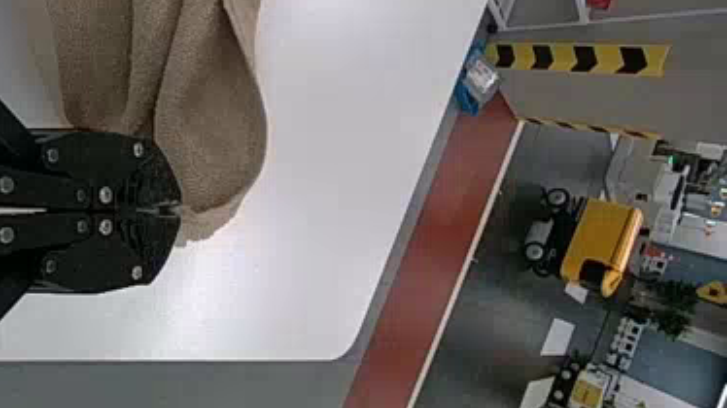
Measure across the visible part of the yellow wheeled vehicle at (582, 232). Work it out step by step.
Real span ≈ 73.3 cm
Edges: (567, 280), (594, 199)
Span in pixels = √((594 − 567)² + (280 − 199)²) = 85 px
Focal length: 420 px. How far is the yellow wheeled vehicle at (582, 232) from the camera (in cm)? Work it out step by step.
Distance from the camera = focal length × real span ÷ span in pixels = 420 × 73.3 ÷ 85 = 362.2 cm
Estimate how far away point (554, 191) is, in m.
3.770
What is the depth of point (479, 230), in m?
2.941
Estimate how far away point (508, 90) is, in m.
2.528
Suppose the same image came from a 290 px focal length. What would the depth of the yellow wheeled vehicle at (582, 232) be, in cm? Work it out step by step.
Distance from the camera = focal length × real span ÷ span in pixels = 290 × 73.3 ÷ 85 = 250.1 cm
